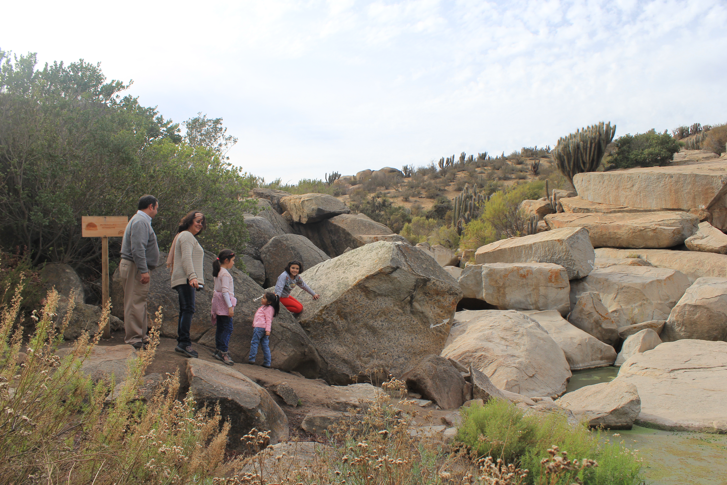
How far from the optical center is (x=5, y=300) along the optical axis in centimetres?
543

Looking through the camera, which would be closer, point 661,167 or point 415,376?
point 415,376

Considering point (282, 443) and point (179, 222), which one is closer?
point (282, 443)

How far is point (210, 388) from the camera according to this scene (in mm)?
3788

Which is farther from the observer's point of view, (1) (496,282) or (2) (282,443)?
(1) (496,282)

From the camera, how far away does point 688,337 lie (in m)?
9.55

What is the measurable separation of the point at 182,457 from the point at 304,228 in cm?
1552

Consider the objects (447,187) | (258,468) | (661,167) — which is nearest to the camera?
(258,468)

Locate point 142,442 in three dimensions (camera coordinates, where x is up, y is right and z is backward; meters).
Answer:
(-0.90, -1.00, -2.11)

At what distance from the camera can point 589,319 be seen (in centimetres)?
1011

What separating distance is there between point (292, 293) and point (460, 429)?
4.31 meters

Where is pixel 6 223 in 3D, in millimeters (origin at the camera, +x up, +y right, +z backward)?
(286, -5283, -6944)

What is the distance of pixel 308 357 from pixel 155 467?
4.58 meters

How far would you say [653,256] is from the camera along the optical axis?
1343 cm

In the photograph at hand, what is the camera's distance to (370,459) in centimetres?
252

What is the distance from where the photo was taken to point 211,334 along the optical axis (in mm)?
6181

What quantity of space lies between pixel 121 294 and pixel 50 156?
2.49 m

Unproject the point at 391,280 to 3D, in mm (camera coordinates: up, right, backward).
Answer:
(-595, 443, -7336)

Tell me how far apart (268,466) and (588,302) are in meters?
9.15

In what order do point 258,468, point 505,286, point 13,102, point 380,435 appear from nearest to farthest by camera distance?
point 380,435, point 258,468, point 13,102, point 505,286

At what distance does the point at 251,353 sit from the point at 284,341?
1.96 feet

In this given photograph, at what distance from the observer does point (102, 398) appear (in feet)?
8.59

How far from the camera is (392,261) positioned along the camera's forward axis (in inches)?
290
